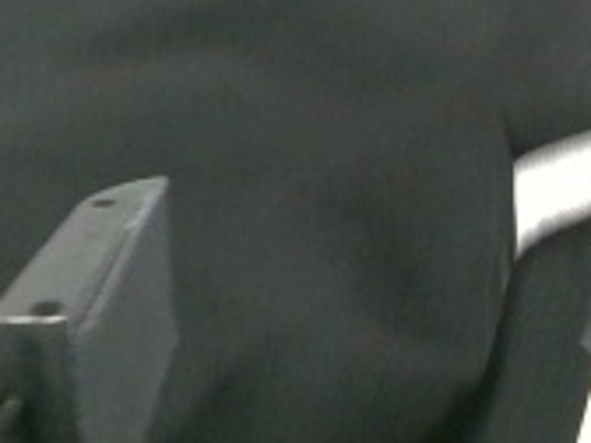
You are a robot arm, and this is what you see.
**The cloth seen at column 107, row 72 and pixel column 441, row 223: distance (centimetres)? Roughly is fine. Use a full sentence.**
As the crow flies, the cloth seen at column 107, row 72 to pixel column 441, row 223 is 12 centimetres.

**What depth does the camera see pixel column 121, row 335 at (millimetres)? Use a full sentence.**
The distance from the camera to pixel column 121, row 335 is 84 millimetres.

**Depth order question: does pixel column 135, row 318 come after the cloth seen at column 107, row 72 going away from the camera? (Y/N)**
N

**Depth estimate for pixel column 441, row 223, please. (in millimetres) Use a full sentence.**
From where the picture was taken, pixel column 441, row 223 is about 214 millimetres away.

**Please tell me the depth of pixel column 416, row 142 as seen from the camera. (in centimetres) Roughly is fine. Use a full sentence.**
Pixel column 416, row 142 has a depth from the camera of 23 centimetres.

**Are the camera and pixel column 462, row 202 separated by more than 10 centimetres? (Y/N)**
Y

